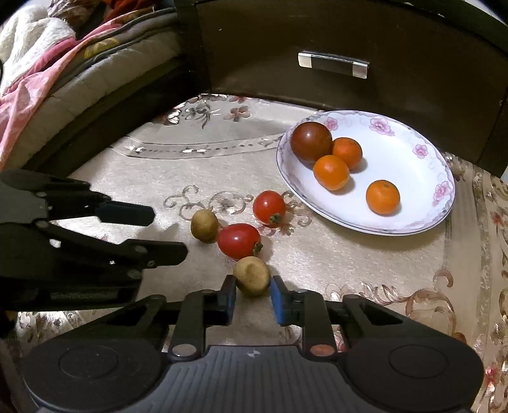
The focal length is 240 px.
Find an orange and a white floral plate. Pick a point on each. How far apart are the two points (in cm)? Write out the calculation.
Orange: pixel (330, 171), depth ≈ 19.6 cm
White floral plate: pixel (397, 155), depth ≈ 22.4 cm
Offset across the image ≈ 10.0 cm
Depth offset = 22.4 - 19.6 = 2.8 cm
Straight-line distance = √(offset across the image² + depth offset²) = √(10.0² + 2.8²) = 10.4 cm
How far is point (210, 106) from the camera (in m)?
0.350
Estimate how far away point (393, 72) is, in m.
0.201
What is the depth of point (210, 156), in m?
0.275
